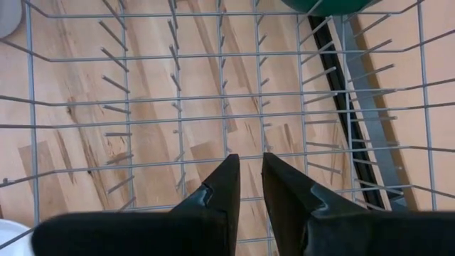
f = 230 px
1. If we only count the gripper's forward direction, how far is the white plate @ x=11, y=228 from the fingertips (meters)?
The remaining forward travel before the fingers are even with the white plate @ x=11, y=228 is 0.185 meters.
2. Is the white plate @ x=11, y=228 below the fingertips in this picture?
Yes.
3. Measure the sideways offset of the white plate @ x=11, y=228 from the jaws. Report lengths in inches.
The arm's lateral step to align the jaws with the white plate @ x=11, y=228 is 13.6 inches left.
